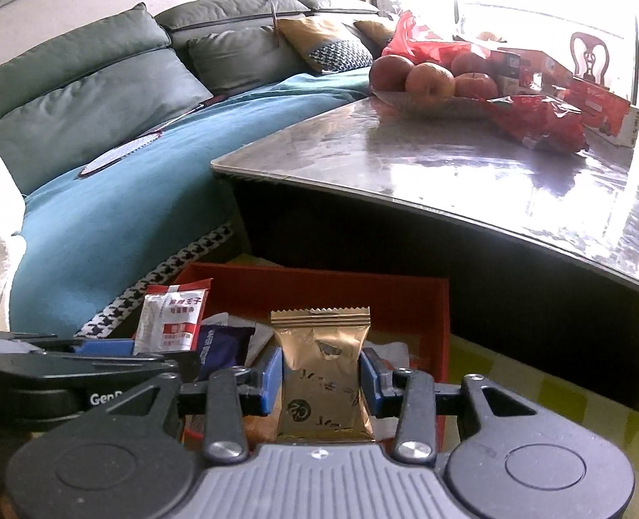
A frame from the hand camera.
i need the depth for pixel (x=69, y=321)
Answer: 0.252 metres.
i need the depth for pixel (x=440, y=258)
Answer: 0.260 metres.
i need the depth for pixel (x=464, y=67)
Answer: 0.450 metres.
i need the depth for pixel (x=430, y=276)
Answer: 0.280 metres.
